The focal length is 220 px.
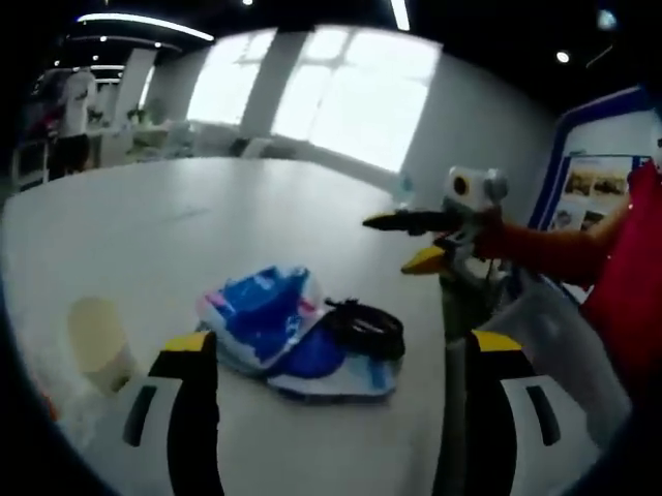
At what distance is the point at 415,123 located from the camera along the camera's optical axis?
2010mm

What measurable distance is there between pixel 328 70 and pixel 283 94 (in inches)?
26.33

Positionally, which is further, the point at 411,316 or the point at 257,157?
the point at 257,157

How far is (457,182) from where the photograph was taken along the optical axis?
255 mm

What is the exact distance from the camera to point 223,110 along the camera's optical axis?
9.005 ft

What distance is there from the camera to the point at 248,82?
2480 millimetres

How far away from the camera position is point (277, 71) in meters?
2.272

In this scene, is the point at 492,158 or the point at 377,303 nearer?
the point at 377,303

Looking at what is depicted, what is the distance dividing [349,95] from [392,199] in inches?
61.74

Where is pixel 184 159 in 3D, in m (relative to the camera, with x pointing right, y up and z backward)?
(-0.756, 0.403, -0.818)

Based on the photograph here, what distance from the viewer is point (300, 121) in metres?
2.428

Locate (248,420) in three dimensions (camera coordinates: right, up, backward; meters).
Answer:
(-0.080, -0.155, -0.132)

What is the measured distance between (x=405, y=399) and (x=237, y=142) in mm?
2673

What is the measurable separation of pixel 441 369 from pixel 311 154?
8.588 feet

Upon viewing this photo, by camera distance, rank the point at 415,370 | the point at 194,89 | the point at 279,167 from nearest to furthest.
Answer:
the point at 415,370 < the point at 279,167 < the point at 194,89

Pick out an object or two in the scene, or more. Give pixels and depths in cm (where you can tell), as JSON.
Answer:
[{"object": "flat blue-and-white plastic packet", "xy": [310, 362], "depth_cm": 20.3}, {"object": "pale paper cup", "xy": [97, 341]}, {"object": "coiled black cable", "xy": [364, 326]}]

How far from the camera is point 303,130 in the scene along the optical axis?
96.59 inches

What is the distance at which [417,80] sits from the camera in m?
1.828
